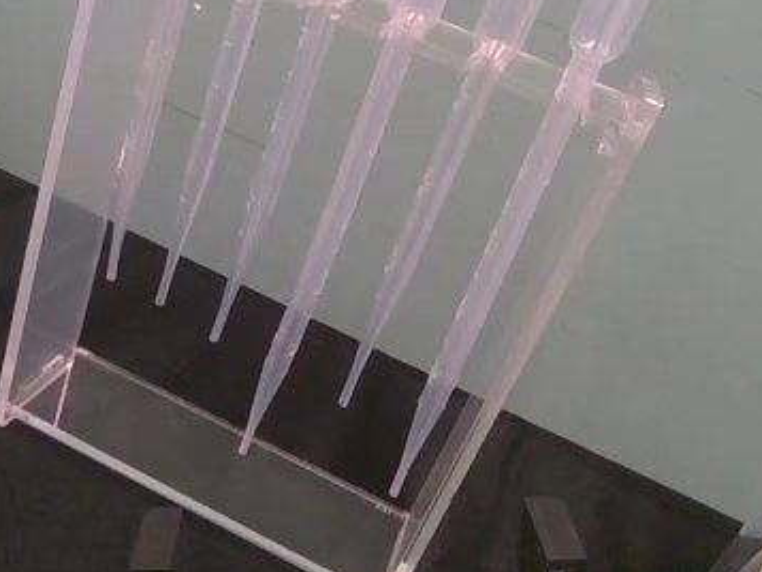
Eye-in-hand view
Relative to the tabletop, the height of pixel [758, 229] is 6.8 centimeters.
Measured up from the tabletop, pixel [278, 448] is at 0.0 centimeters.
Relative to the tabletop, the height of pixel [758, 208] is 8.2 centimeters.
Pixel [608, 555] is 0.0 centimeters above the tabletop.
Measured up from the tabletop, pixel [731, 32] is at 18.3 centimeters.
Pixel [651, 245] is 2.6 centimeters above the tabletop.
